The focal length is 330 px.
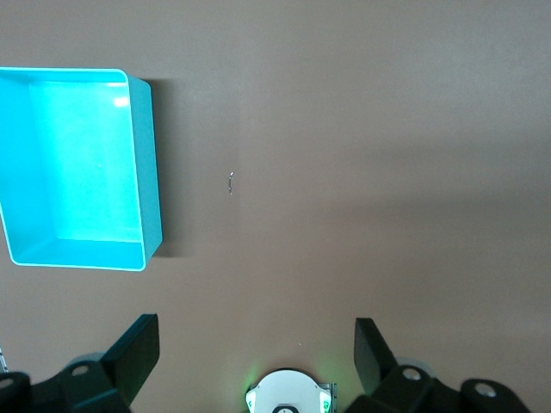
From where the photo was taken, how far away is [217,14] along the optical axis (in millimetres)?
538

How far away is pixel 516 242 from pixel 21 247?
0.917 m

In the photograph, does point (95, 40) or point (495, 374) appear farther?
point (495, 374)

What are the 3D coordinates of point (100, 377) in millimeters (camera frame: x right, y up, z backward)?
(-56, -53, -105)

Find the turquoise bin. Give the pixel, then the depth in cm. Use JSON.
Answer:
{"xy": [149, 171], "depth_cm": 58.0}

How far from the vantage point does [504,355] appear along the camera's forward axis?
2.288 feet

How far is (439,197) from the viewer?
23.91 inches

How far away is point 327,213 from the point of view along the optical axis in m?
0.627

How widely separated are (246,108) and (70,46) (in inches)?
12.53

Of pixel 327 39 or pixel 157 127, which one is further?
pixel 157 127

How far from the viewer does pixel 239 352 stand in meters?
0.729

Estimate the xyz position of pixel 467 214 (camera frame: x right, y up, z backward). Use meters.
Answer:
(0.351, -0.008, -0.614)

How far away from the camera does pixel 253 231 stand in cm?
64.5

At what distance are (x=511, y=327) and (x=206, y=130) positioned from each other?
0.722m

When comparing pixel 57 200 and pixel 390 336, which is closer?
pixel 57 200

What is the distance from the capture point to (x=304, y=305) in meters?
0.686

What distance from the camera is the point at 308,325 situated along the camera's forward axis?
2.297ft

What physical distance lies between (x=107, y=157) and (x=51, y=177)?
0.412 feet
